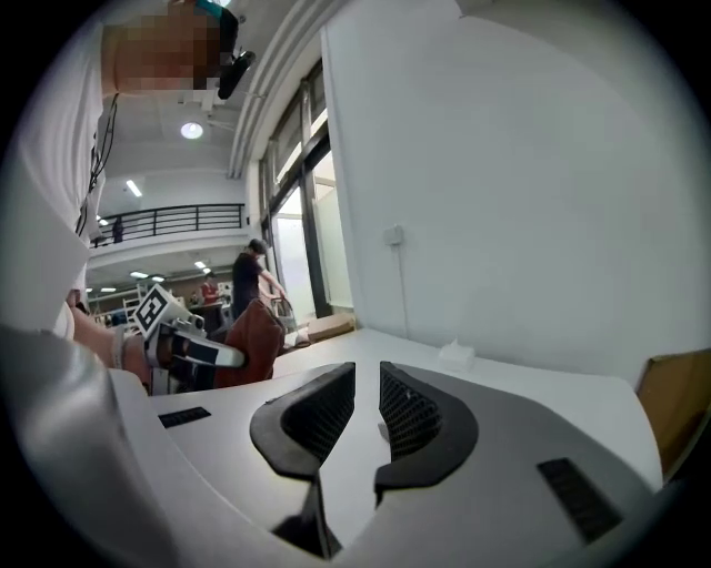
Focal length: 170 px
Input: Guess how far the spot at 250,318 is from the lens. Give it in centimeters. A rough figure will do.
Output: around 19 cm
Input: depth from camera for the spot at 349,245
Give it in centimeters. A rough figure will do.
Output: around 101 cm
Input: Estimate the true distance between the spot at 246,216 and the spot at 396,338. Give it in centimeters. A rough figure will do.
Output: around 469 cm
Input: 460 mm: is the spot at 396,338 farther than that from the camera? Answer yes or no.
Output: yes
